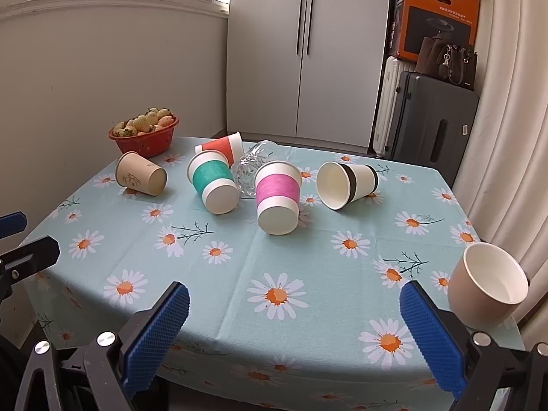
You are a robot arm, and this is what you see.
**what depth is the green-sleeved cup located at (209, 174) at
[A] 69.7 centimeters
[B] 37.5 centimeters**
[B]

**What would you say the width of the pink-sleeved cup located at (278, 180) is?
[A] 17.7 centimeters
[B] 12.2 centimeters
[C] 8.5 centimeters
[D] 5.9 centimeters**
[D]

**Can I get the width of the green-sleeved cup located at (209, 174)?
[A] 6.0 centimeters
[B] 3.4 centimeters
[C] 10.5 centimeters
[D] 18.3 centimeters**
[A]

